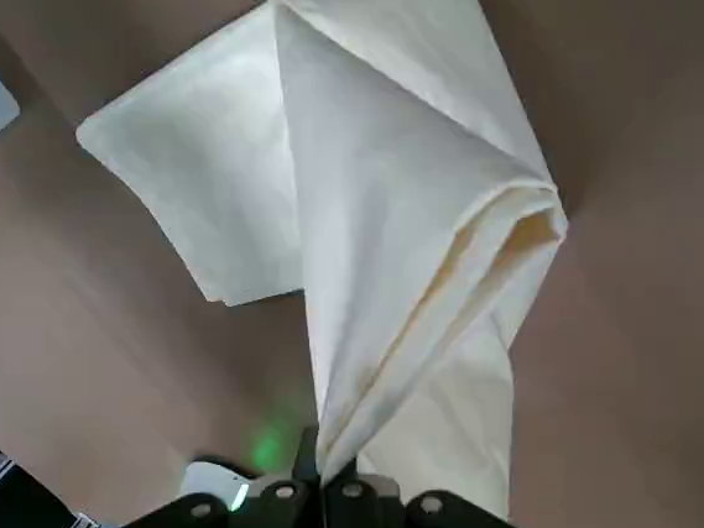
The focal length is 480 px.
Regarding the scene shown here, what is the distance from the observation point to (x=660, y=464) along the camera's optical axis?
0.509 metres

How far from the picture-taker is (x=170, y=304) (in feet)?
1.998

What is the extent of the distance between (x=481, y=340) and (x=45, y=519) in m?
1.598

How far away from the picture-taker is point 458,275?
0.133 metres

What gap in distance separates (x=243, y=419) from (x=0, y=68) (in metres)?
0.517

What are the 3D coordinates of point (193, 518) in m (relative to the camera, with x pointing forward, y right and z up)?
(0.098, -0.033, -0.053)

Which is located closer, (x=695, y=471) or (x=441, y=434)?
(x=441, y=434)

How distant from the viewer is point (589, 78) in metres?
0.330

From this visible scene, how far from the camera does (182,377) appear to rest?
695 millimetres

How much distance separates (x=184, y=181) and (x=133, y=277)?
0.186 m

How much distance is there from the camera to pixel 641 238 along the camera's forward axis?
1.245 feet

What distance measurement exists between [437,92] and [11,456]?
129.8 cm

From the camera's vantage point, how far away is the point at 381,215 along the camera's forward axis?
0.454 feet

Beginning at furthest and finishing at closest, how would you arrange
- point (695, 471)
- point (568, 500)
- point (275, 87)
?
point (568, 500) > point (695, 471) > point (275, 87)

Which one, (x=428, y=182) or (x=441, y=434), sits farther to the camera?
(x=441, y=434)

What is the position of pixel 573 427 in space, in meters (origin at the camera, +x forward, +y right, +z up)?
(0.517, 0.245, -0.181)

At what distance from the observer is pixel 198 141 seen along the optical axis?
0.451 metres

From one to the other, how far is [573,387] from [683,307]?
0.447ft

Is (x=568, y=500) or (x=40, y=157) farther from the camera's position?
(x=568, y=500)

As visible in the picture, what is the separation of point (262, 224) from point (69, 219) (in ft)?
0.864

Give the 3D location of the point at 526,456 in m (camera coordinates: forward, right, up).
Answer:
(0.568, 0.212, -0.234)

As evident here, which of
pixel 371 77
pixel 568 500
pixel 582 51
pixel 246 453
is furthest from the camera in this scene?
pixel 246 453

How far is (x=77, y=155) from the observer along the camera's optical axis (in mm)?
514
